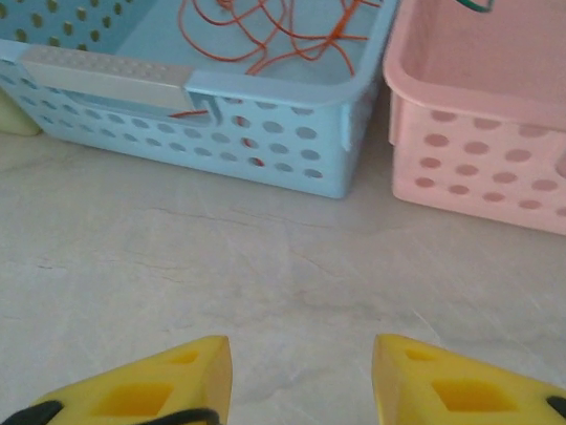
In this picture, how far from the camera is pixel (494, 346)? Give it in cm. 16.7
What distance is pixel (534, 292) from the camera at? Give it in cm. 17.5
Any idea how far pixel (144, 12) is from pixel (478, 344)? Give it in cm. 31.5
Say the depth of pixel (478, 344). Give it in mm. 168
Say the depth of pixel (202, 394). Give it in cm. 7.2
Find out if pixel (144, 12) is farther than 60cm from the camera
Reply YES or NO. NO
